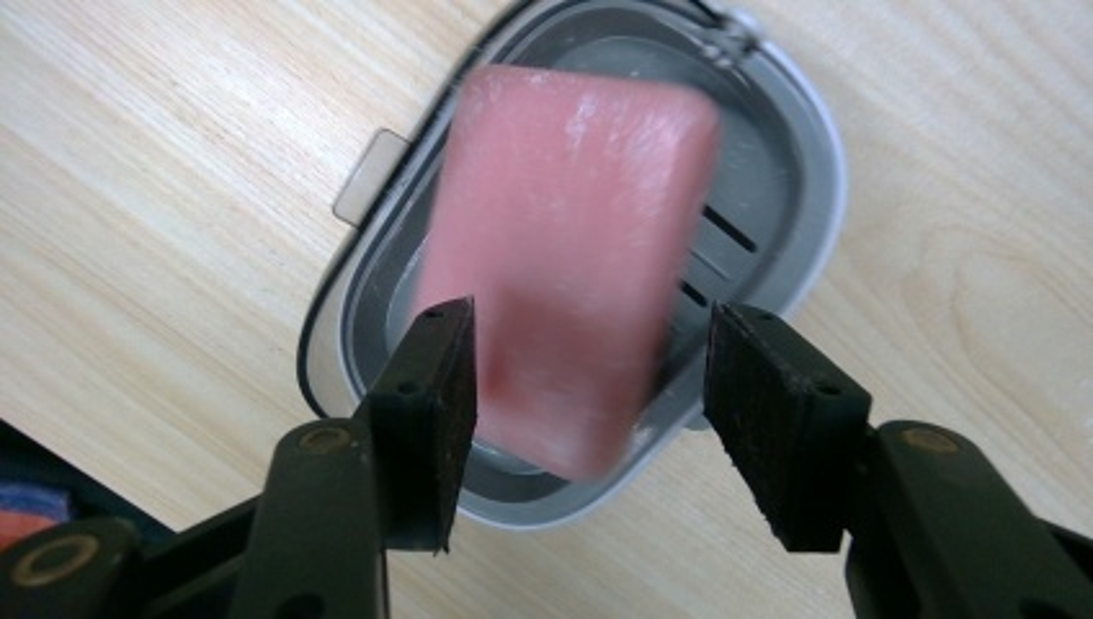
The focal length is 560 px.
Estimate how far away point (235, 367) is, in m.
0.20
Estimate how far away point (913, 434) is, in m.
0.07
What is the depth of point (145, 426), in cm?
20.6
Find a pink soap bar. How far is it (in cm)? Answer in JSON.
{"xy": [581, 153], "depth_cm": 11.2}
